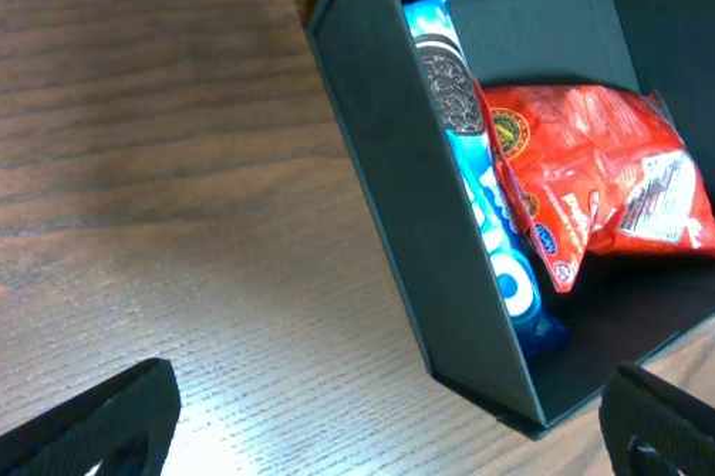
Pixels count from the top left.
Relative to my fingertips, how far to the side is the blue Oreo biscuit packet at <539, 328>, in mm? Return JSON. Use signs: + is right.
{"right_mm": 70}
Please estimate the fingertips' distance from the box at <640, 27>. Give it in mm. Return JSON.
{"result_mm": 284}
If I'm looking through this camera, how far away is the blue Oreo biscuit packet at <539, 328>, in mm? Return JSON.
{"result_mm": 208}
